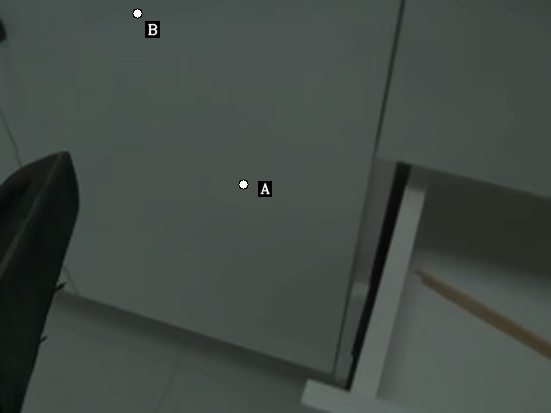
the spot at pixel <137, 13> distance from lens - 53 centimetres
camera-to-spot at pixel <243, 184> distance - 66 centimetres
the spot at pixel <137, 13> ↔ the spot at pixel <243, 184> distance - 20 centimetres
